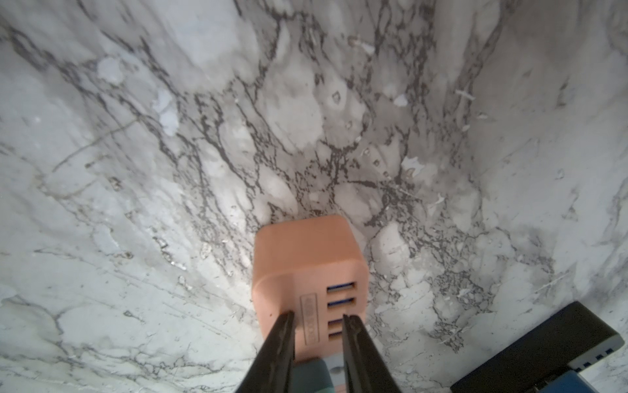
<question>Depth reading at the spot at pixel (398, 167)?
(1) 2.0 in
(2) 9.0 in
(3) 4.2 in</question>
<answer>3</answer>
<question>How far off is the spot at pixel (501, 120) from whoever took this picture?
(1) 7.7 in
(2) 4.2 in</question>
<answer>2</answer>
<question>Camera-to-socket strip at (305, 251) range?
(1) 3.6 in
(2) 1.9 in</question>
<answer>1</answer>
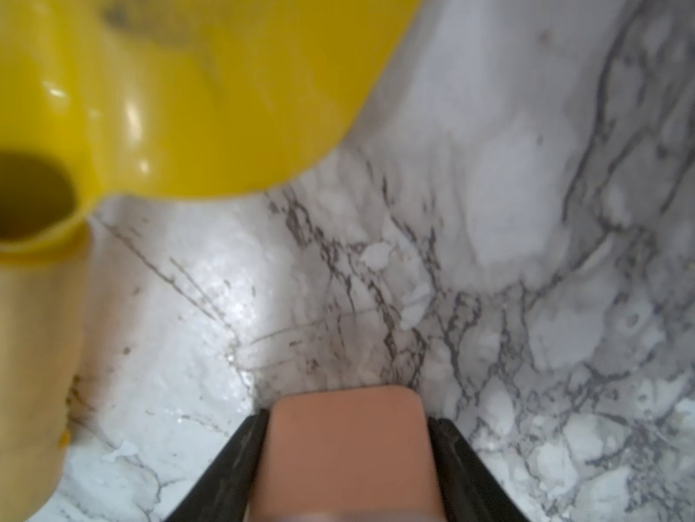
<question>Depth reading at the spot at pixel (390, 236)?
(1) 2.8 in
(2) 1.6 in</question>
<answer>1</answer>
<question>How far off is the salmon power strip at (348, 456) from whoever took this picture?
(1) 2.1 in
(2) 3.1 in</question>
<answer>2</answer>
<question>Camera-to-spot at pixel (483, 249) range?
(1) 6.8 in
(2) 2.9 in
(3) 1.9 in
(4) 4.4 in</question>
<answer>2</answer>
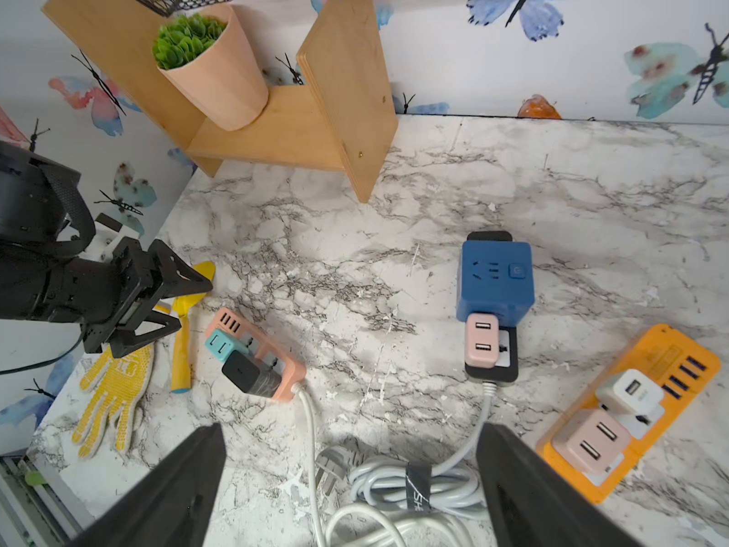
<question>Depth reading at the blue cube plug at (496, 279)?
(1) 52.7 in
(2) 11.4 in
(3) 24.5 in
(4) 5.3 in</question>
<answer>2</answer>
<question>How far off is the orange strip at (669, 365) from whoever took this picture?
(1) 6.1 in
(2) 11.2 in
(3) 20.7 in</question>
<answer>2</answer>
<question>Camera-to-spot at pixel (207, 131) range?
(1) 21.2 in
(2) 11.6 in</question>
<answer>1</answer>
